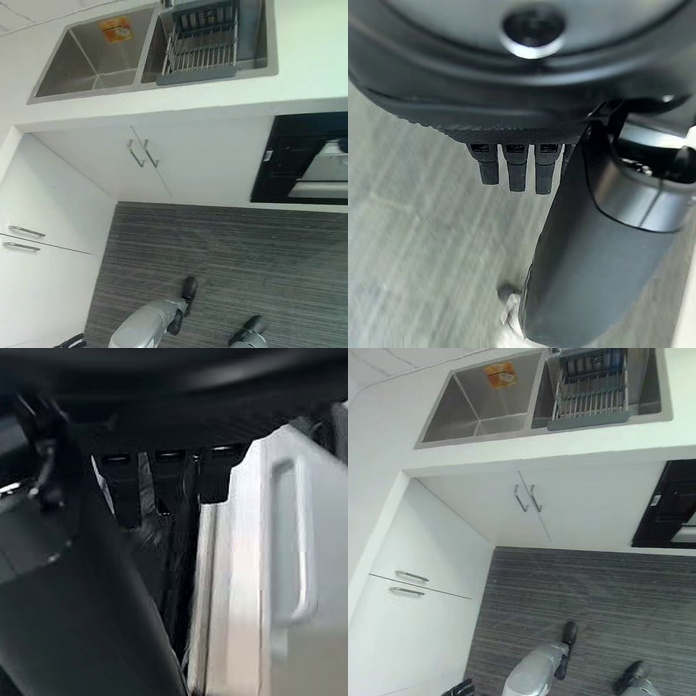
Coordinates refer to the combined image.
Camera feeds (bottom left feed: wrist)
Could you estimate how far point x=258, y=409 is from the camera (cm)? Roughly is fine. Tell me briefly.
The depth at point x=258, y=409 is 6 cm.
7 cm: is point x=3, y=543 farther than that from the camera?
No
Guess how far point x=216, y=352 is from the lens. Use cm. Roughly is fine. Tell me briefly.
In camera coordinates, point x=216, y=352 has a depth of 5 cm.
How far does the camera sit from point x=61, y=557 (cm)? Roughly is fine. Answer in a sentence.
The estimated depth of point x=61, y=557 from the camera is 6 cm.
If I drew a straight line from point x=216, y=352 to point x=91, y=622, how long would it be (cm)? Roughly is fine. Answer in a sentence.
A straight line from point x=216, y=352 to point x=91, y=622 would be 5 cm long.
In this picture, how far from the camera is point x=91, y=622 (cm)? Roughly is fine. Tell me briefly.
Point x=91, y=622 is at a depth of 7 cm.
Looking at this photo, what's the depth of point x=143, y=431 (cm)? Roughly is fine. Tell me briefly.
The range from the camera to point x=143, y=431 is 7 cm.
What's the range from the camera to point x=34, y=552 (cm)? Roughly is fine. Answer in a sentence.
The distance between the camera and point x=34, y=552 comes out to 6 cm.
